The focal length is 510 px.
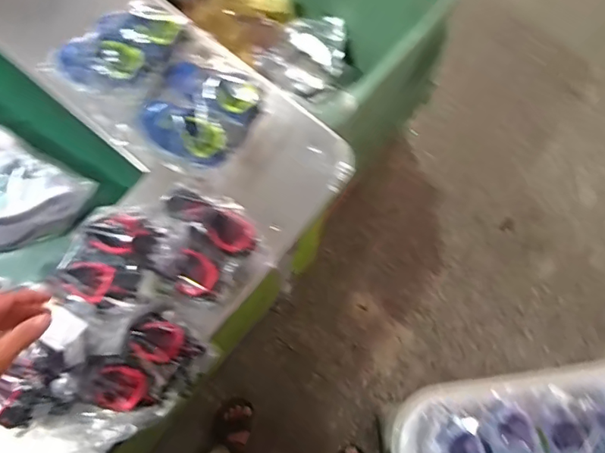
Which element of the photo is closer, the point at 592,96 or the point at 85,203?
the point at 85,203

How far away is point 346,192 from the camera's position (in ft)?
4.975

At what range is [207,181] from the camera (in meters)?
0.772

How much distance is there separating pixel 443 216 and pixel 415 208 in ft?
0.668

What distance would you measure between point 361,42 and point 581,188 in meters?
1.006

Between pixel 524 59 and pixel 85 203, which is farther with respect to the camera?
pixel 524 59

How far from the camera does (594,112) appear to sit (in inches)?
70.71

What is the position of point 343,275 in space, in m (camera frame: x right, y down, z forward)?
(0.122, 0.144, 1.502)

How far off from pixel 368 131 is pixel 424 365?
2.345 ft

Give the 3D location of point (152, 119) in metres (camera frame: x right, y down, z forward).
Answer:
(-0.226, -0.162, 0.770)

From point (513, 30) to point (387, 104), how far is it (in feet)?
3.742

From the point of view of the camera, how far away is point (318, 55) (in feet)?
4.386

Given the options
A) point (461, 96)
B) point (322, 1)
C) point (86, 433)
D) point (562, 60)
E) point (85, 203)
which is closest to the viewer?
point (86, 433)

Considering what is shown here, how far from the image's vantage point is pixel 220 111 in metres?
0.774

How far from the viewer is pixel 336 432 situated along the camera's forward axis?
1.357 meters

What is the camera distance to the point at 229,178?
2.556 feet

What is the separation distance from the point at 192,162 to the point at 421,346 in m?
0.977

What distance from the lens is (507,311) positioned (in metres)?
1.505

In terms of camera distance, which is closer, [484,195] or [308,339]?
[308,339]

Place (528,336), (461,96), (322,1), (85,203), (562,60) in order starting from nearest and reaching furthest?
(85,203)
(322,1)
(528,336)
(461,96)
(562,60)

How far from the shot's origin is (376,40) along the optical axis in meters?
1.266

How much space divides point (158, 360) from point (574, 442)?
597 millimetres

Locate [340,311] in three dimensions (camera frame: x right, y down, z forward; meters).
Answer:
(0.110, 0.245, 1.465)
